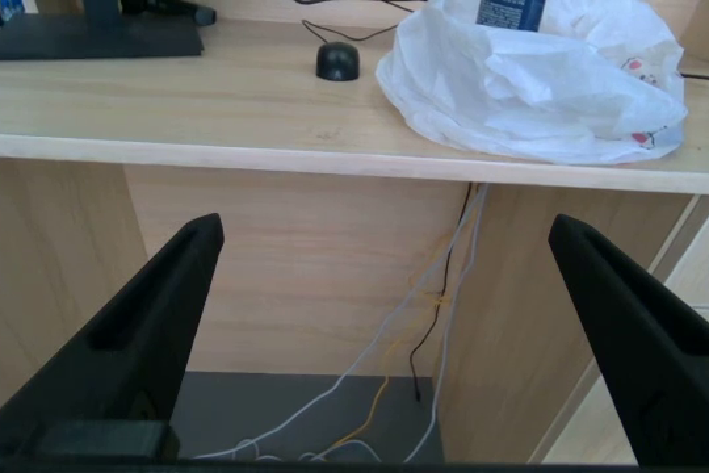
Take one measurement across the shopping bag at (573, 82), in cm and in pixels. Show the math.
Actual span: about 28.4 cm
Edges: (378, 82), (683, 82)
Span in the image = 683 - 378 = 305 px
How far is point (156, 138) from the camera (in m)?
0.34
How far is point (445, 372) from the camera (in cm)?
107.9
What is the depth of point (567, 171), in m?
0.34
